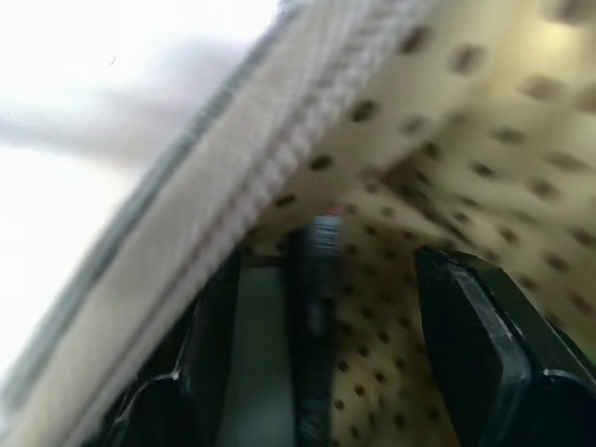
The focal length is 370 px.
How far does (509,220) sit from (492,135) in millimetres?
21

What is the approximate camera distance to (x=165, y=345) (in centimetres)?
6.1

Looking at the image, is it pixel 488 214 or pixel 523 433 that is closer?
pixel 523 433

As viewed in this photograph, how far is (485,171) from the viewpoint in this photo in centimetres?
7.7

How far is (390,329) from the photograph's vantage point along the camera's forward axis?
10.4 cm

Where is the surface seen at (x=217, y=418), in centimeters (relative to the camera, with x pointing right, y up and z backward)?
(-1.5, -3.8, -7.1)

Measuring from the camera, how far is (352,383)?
10.6 cm

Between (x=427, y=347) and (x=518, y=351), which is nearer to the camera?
(x=518, y=351)

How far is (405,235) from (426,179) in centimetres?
1.9

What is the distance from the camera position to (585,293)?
70 millimetres

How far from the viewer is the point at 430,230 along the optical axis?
0.099 meters

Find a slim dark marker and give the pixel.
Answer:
(321, 278)

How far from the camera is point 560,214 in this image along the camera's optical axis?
0.071m

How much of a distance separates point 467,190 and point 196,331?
66 millimetres

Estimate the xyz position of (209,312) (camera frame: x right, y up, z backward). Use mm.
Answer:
(-16, -17, -69)

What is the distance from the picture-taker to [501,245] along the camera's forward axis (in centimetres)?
8.5

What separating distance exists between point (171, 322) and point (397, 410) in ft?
0.226
